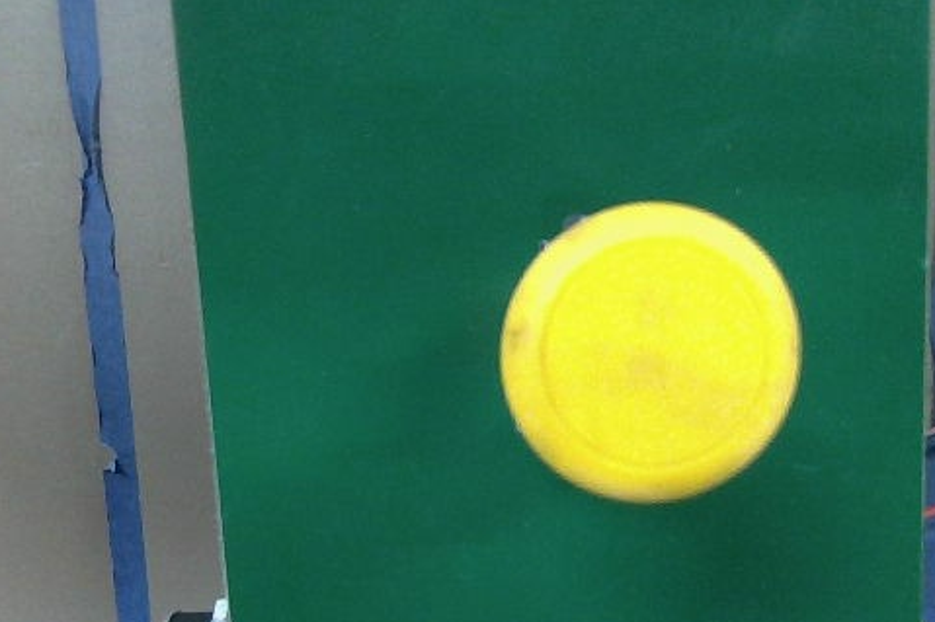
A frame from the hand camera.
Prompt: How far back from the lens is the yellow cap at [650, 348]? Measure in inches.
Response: about 6.0 inches

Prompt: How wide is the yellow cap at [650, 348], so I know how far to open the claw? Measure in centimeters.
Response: about 5.2 centimeters

